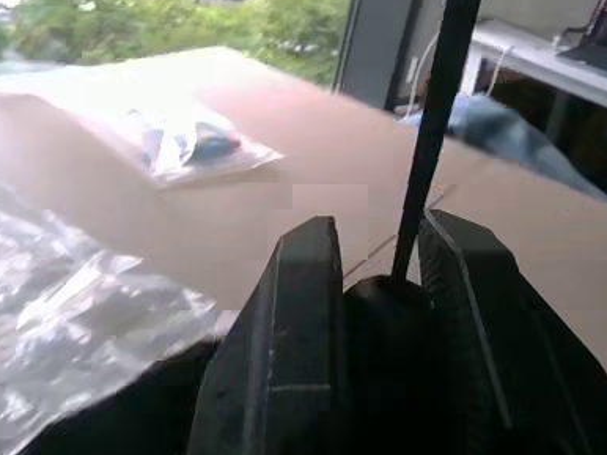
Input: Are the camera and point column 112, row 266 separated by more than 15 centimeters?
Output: Yes.
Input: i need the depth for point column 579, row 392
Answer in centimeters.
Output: 6.5 centimeters.
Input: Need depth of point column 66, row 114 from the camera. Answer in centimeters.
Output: 50.3 centimeters.
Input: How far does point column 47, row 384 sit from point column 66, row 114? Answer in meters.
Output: 0.292 meters.
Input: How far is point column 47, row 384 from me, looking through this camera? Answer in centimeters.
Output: 27.2 centimeters.
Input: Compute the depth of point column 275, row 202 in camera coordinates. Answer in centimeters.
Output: 46.6 centimeters.
